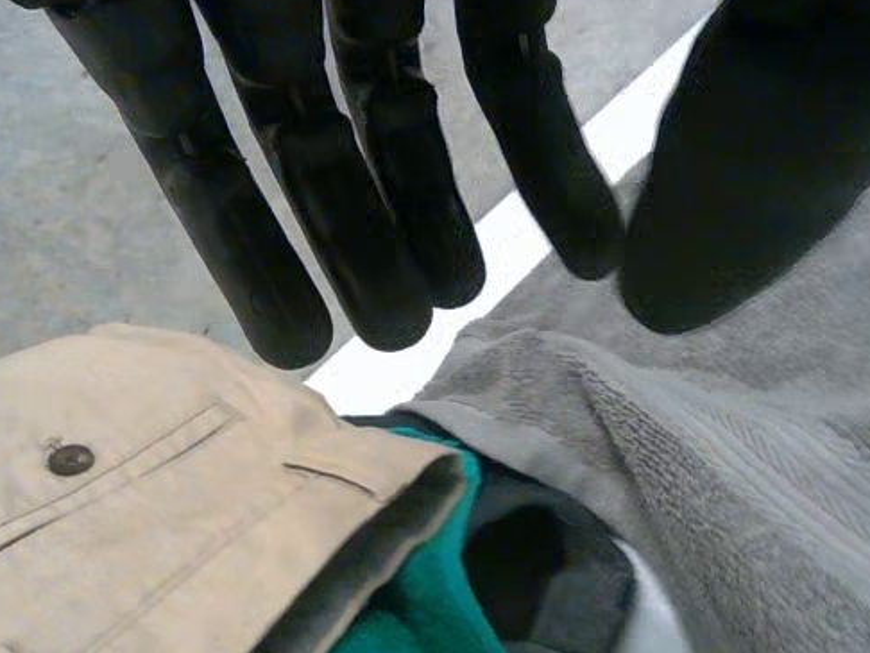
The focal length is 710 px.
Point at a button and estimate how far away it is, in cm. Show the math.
Position in the image: (72, 457)
Edge pixels: (47, 460), (93, 460)
Span in pixels = 93 - 47 = 46 px
True span ≈ 1.7 cm
Distance from the camera = focal length · true span / span in pixels = 710 · 1.7 / 46 = 26.2 cm
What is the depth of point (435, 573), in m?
0.260
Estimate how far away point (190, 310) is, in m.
0.633
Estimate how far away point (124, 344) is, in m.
0.325
